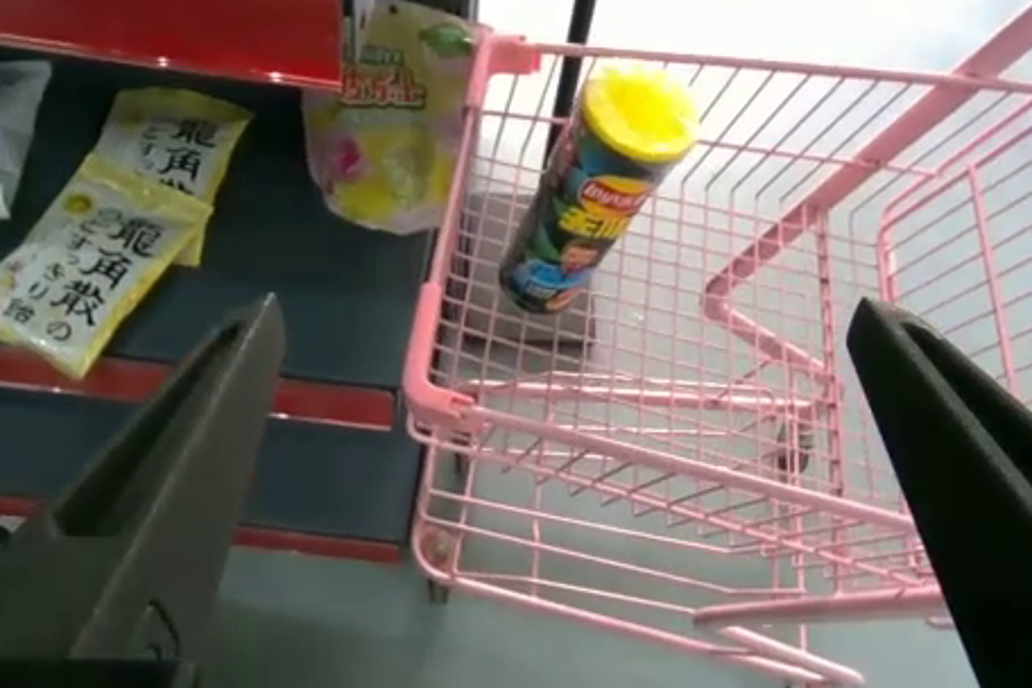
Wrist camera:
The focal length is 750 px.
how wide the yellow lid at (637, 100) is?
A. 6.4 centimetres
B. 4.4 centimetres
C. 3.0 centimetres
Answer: A
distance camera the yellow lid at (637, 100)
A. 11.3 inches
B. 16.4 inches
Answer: B
